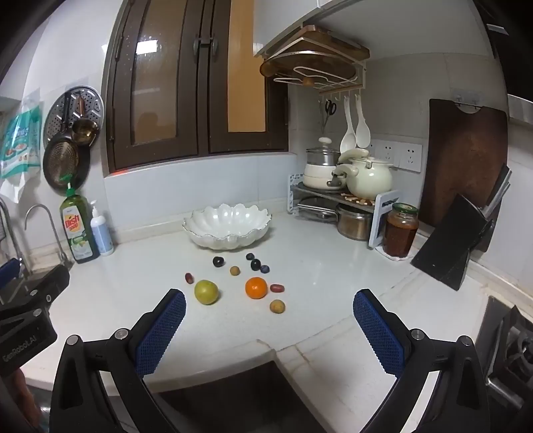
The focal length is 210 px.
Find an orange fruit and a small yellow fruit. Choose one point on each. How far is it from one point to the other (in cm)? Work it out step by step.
Orange fruit: pixel (256, 286), depth ≈ 39.4 cm
Small yellow fruit: pixel (276, 305), depth ≈ 35.9 cm
Offset across the image ≈ 4.8 cm
Depth offset = 39.4 − 35.9 = 3.5 cm
Total distance = √(offset across the image² + depth offset²) = √(4.8² + 3.5²) = 5.9 cm
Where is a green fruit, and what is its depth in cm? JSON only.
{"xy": [206, 290], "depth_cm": 36.8}
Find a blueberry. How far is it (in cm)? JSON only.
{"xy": [256, 265], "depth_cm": 49.0}
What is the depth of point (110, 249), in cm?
54.2
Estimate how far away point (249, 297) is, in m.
0.404
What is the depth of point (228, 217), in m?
0.751
